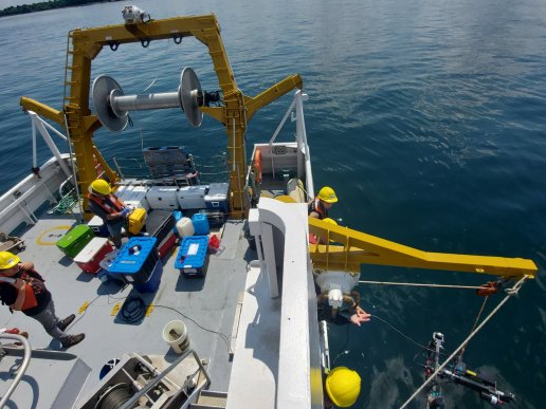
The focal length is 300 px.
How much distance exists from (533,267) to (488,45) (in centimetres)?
2907

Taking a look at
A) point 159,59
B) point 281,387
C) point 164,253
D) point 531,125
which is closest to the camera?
point 281,387

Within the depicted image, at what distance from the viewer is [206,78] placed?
24968 millimetres

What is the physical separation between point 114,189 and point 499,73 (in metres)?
25.0

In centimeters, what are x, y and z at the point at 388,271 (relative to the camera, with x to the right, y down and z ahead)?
(335, 194, 877)

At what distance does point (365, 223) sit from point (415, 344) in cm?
437

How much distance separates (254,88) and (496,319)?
19923 millimetres

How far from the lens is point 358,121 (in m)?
17.6

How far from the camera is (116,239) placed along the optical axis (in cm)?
822

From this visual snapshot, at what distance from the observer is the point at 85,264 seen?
7646mm

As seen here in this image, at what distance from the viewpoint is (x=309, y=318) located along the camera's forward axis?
103 inches

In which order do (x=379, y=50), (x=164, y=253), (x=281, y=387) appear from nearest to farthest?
(x=281, y=387), (x=164, y=253), (x=379, y=50)

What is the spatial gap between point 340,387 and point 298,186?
6891 millimetres

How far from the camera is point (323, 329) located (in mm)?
5691

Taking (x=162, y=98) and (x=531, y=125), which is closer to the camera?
(x=162, y=98)

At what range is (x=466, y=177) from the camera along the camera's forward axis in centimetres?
1236

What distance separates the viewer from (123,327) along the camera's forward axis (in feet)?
21.5

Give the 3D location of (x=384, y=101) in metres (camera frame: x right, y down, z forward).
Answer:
(6.99, -6.47, 19.03)

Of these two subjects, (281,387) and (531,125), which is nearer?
(281,387)

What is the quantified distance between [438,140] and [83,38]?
15255mm

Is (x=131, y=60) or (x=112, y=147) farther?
(x=131, y=60)

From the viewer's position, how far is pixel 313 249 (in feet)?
18.1

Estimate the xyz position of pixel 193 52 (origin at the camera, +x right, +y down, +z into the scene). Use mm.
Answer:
(-9324, -17655, 33944)
